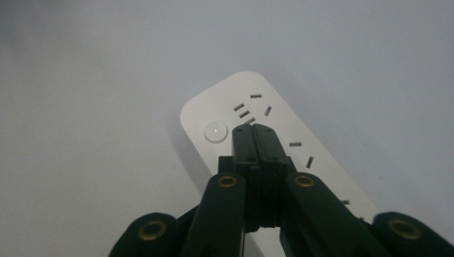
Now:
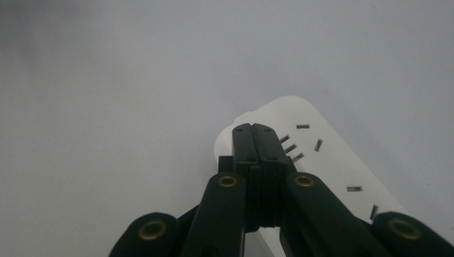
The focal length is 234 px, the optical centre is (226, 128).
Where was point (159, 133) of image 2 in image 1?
[136, 111]
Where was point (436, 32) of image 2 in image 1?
[382, 15]
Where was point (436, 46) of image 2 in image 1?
[381, 28]
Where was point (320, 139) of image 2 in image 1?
[270, 106]
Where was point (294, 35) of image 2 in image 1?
[259, 21]
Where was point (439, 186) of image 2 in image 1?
[376, 145]
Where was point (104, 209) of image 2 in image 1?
[89, 176]
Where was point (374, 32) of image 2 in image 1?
[329, 16]
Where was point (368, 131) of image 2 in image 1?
[320, 102]
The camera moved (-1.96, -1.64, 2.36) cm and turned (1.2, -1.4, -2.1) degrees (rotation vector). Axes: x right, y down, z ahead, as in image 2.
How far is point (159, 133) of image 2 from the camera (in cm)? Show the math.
In image 1: (136, 111)
Lens distortion: small
Corrected for the turn = (136, 111) rotated by (-1.2, 1.4, 2.1) degrees = (143, 113)
Shift in y = 113 - 133 = -20 px
Pixels from centre = 113 - 128 = -15 px
Depth = (focal length * move down - pixels from centre * move ahead) / shift = (234 * (-1.64) - (-15) * 2.36) / (-20) = (-383.76 - (-35.4)) / (-20) = -348.36 / (-20) = 17.4 cm
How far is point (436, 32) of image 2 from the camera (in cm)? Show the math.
In image 1: (382, 15)
Lens distortion: small
Corrected for the turn = (382, 15) rotated by (-1.2, 1.4, 2.1) degrees = (393, 25)
Shift in x = 393 - 436 = -43 px
Pixels from centre = 393 - 226 = 167 px
Depth = (focal length * move right - pixels from centre * move ahead) / shift = (234 * (-1.96) - 167 * 2.36) / (-43) = (-458.64 - 394.12) / (-43) = -852.76 / (-43) = 19.8 cm
